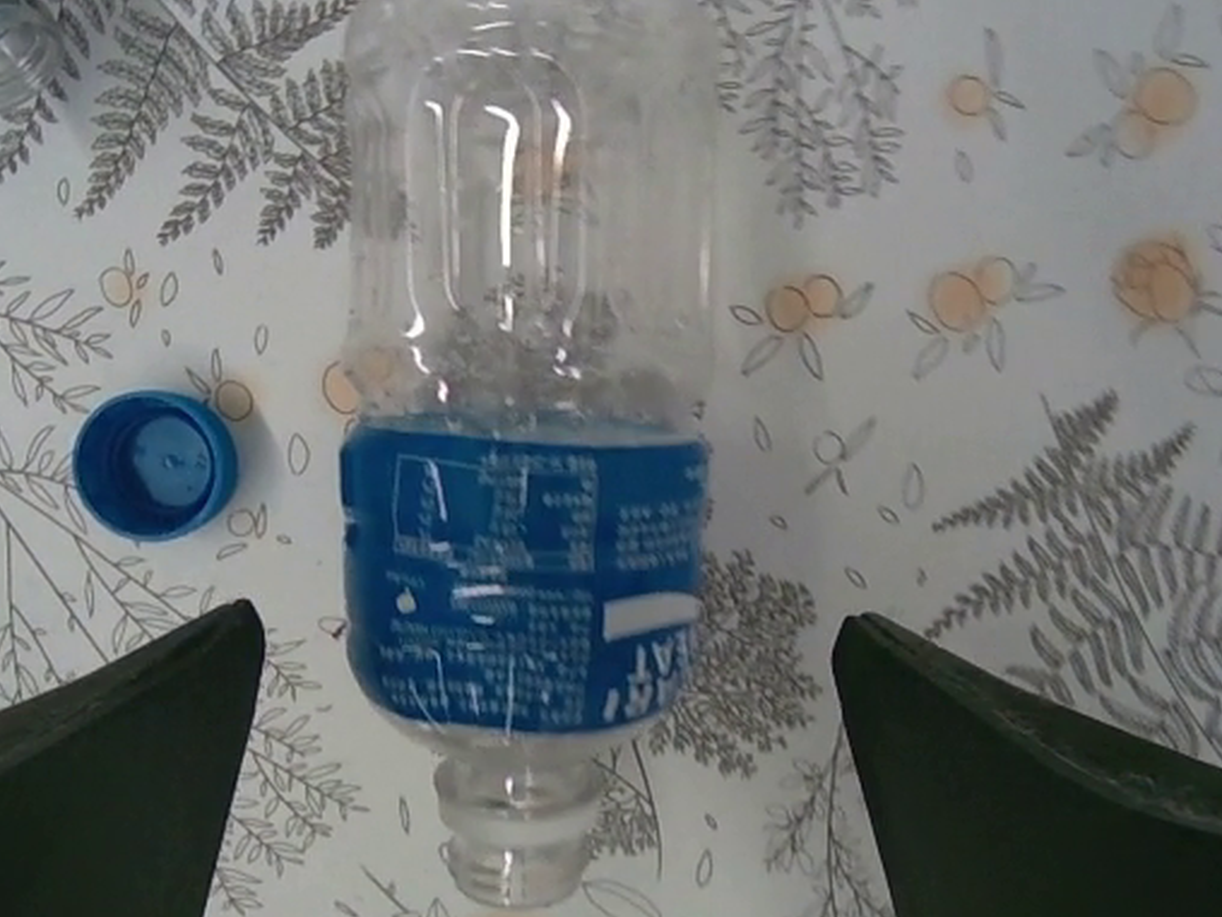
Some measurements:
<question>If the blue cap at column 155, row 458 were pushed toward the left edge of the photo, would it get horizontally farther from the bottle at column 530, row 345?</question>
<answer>Yes.</answer>
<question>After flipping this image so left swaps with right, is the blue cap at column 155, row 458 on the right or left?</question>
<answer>Right.</answer>
